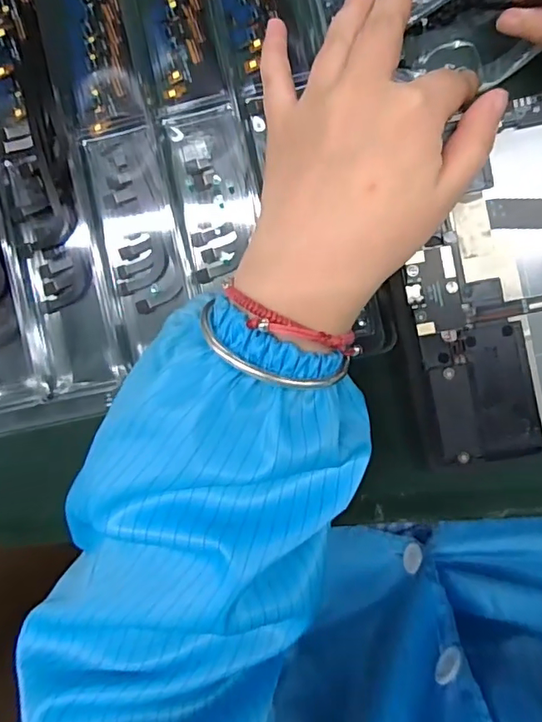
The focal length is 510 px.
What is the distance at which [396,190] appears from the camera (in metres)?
0.175

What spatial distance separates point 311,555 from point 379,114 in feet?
0.572

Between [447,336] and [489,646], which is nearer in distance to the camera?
[447,336]

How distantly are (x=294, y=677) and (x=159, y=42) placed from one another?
419mm

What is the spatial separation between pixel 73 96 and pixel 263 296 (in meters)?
0.155

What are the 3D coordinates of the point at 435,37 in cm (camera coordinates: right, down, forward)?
(7.9, -15.5, 21.8)

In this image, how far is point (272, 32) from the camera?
7.97 inches

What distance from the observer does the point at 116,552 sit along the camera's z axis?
0.766ft

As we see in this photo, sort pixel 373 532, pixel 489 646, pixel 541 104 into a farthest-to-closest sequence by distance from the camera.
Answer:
pixel 373 532
pixel 489 646
pixel 541 104

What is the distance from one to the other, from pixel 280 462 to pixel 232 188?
132 millimetres

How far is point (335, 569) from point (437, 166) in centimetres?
33.7

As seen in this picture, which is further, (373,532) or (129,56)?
(373,532)

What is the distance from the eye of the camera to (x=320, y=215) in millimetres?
178

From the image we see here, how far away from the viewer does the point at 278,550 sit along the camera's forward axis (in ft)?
0.647

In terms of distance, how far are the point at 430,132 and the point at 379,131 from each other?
0.76 inches

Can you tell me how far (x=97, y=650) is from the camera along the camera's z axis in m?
0.231

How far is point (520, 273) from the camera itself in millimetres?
208

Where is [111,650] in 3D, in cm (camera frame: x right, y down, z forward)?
(-6.1, 11.0, 22.8)

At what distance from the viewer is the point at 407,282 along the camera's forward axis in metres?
0.213

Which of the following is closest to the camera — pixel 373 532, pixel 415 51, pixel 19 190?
pixel 415 51

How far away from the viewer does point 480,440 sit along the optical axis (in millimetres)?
220

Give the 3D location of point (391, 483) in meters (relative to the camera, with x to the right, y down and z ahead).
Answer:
(0.059, 0.056, 0.257)
